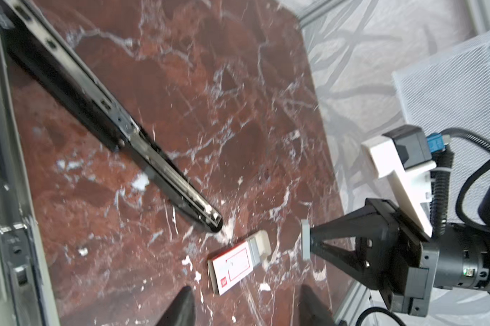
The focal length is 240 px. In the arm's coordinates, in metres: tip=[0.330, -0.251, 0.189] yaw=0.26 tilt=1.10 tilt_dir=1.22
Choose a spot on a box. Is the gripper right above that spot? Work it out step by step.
Box: at (231, 266)
Going straight down, the gripper lands at: (84, 279)
Offset right in the image ≈ 0.165 m
Offset up in the image ≈ 0.006 m
Image right, in the arm's axes = (cos(yaw), sin(yaw)) = (cos(0.26), sin(0.26)) = (0.966, 0.257)
Image up, in the arm's axes = (-sin(yaw), cos(yaw)) = (-0.257, 0.966)
Move = offset right · image right + offset up · image up = 0.165 · (0.966, 0.257) + 0.006 · (-0.257, 0.966) = (0.158, 0.048) m
New position = tip + move = (0.330, -0.251) + (0.158, 0.048) = (0.488, -0.203) m
Distance to move = √(0.158² + 0.048²) = 0.165 m
Lined up (within 0.02 m)? 0.165 ≥ 0.02, so no
